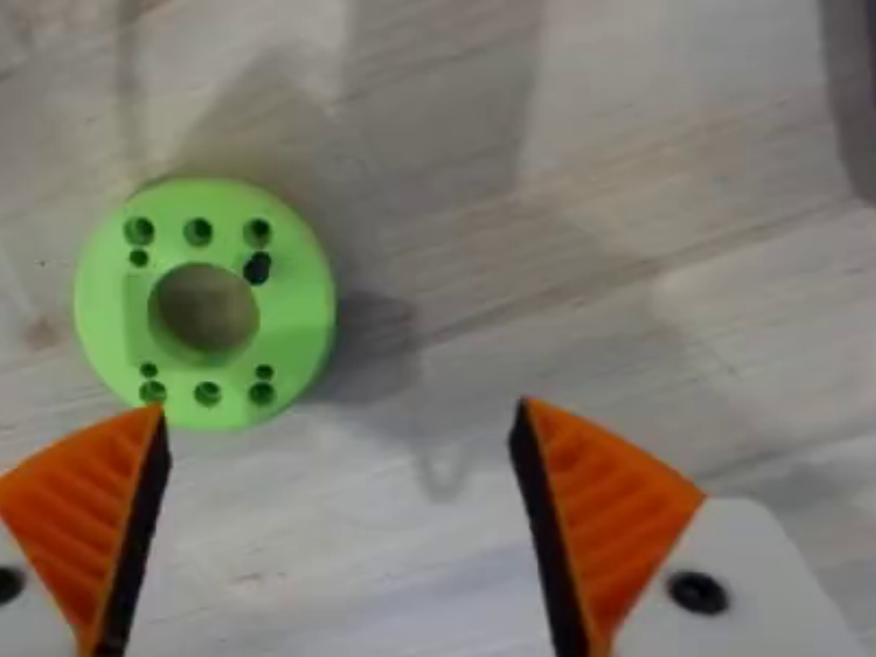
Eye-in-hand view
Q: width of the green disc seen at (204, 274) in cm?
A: Approximately 8.7 centimeters
